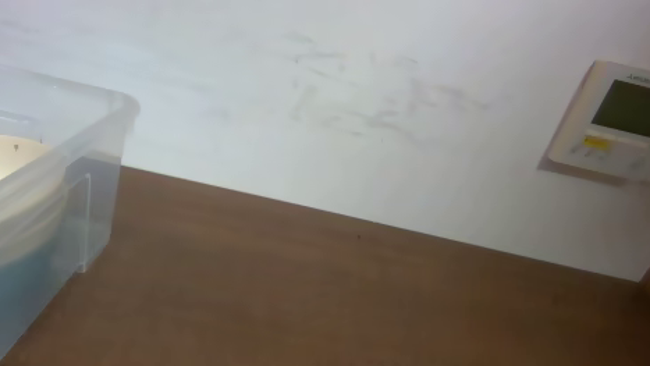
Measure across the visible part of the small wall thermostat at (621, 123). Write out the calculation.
Physical size ≈ 12.7 cm
Endpoints: (609, 173), (635, 69)
Size in pixels = √((635 − 609)² + (173 − 69)²) = 107 px
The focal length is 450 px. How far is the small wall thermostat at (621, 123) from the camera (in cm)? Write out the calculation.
Depth = focal length × physical size ÷ size in pixels = 450 × 12.7 ÷ 107 = 53.4 cm
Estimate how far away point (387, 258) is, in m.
0.555
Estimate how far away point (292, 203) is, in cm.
63.3
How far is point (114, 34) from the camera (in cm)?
54.0
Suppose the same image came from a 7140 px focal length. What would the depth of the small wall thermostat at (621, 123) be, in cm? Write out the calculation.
Depth = focal length × physical size ÷ size in pixels = 7140 × 12.7 ÷ 107 = 847.5 cm
